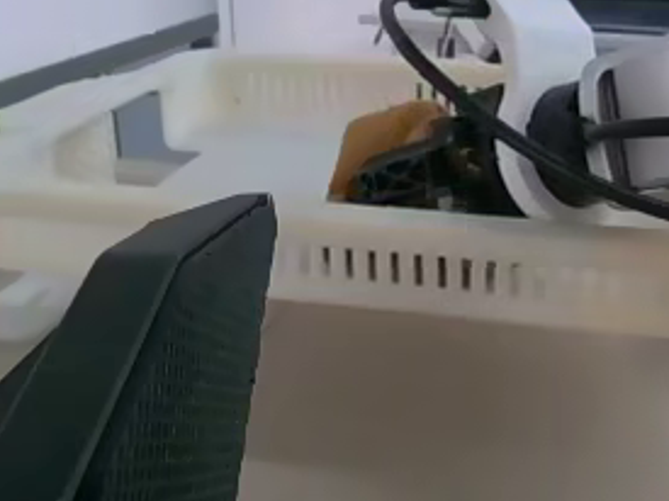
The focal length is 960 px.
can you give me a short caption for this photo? robot gripper reaching into a basket
Estimate the distance from the camera to pixel (521, 64). (in centimeters) 32.6
camera to the big off-white plastic basket at pixel (487, 259) distance pls
(in centimeters) 33.4
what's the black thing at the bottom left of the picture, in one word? gripper
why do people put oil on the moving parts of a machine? oil cuts down friction so the parts move smoothly and wear out more slowly.
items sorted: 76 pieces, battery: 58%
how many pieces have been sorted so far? 76 pieces have been sorted so far.
What is the depth value of pixel (626, 188)? (in centimeters) 29.9
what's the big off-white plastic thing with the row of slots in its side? a plastic basket
